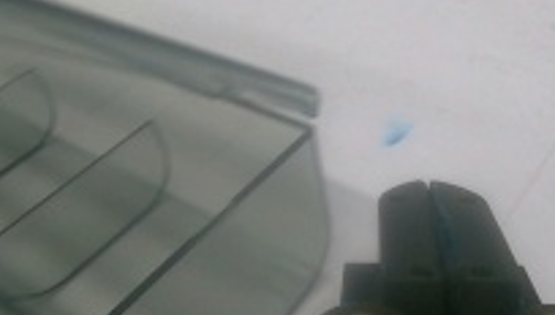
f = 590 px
please estimate depth for the box at 80,256
Answer:
17.7 cm
depth of the surface at 303,131
Answer:
19.9 cm
The surface at 289,205 and the box at 80,256: distance?
Answer:
6.0 cm
Need depth of the surface at 134,104 from the camera.
Answer:
23.0 cm
